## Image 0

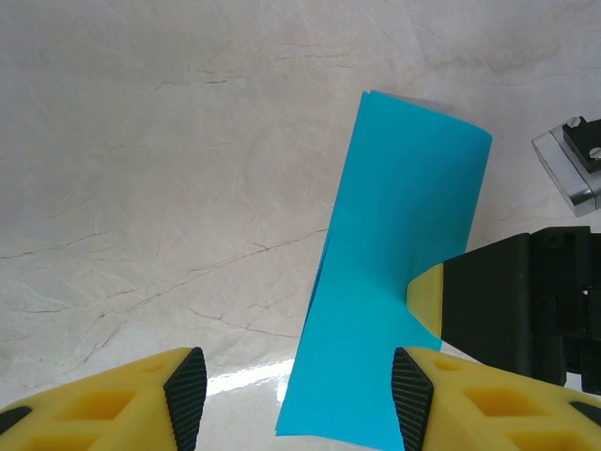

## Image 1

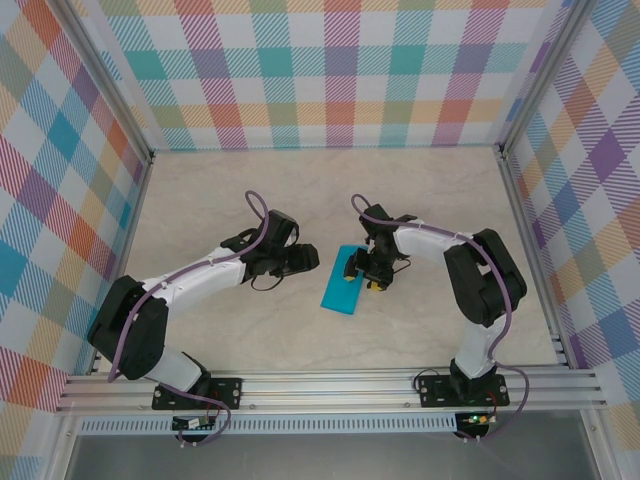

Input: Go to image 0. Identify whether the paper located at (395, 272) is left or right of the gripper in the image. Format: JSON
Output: {"answer": "right"}
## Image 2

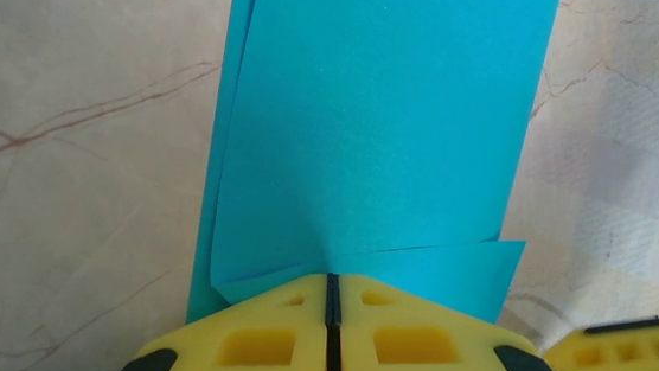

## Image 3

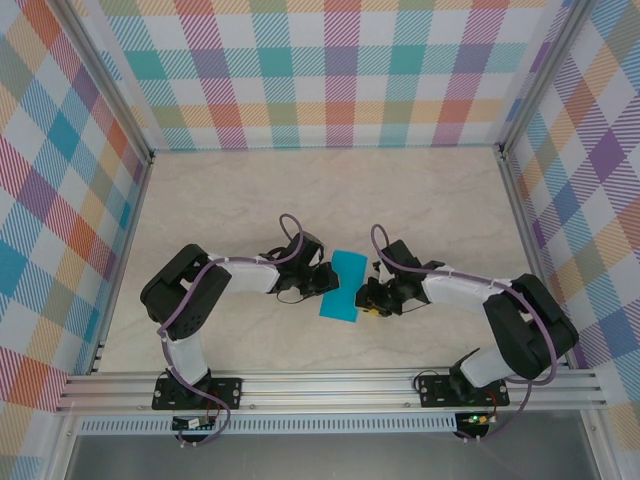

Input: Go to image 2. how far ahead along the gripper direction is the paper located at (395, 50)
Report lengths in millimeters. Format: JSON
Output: {"answer_mm": 20}
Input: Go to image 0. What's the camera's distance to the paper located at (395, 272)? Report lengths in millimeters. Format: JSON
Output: {"answer_mm": 218}
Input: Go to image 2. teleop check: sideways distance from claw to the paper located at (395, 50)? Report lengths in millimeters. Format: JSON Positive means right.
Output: {"right_mm": 12}
